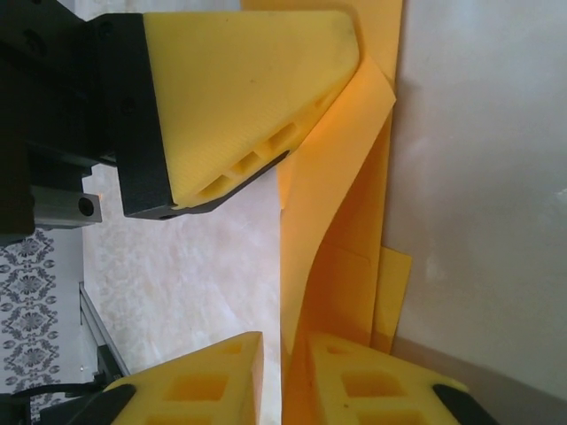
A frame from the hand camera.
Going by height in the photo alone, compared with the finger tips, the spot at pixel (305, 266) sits higher.
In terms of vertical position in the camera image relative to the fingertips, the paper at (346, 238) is further up.
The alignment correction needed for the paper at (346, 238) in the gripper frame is 1.5 centimetres right and 2.9 centimetres up.
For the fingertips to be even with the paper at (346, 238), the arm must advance 0.9 centimetres.
